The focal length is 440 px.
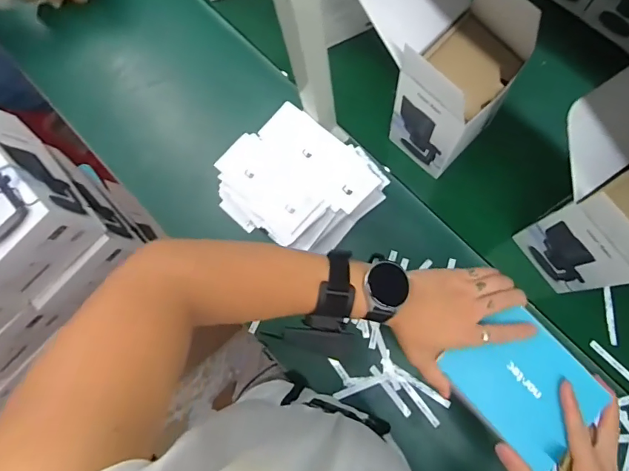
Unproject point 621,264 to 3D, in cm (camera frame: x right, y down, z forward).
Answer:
(35.9, 3.3, 48.6)

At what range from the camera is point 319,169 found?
0.705 m

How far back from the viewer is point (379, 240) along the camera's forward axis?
0.740m

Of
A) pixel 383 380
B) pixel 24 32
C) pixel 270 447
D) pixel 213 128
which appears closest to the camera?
pixel 270 447

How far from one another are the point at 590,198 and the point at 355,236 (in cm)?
36.7

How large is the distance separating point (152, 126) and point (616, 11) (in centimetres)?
88.3

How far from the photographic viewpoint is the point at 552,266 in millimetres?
652

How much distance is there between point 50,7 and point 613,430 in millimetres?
1163

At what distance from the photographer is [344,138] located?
2.519ft

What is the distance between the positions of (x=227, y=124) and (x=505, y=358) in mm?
604

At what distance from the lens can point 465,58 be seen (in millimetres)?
563

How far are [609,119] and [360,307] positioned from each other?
330 millimetres

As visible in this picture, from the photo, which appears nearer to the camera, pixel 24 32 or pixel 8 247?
pixel 8 247

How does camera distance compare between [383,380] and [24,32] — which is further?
[24,32]

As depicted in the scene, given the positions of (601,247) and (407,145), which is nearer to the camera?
(601,247)

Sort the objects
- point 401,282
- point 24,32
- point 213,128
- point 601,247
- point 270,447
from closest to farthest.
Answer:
point 270,447 → point 401,282 → point 601,247 → point 213,128 → point 24,32

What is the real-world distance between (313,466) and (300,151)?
0.471m

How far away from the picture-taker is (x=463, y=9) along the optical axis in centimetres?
56.3

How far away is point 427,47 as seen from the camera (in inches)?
22.20

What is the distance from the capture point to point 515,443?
45.5 cm

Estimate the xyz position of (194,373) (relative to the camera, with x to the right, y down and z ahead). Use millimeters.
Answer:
(-344, 401, 1425)

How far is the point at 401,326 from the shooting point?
47.1 cm

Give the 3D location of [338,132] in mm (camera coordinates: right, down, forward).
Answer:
(47, -185, 773)
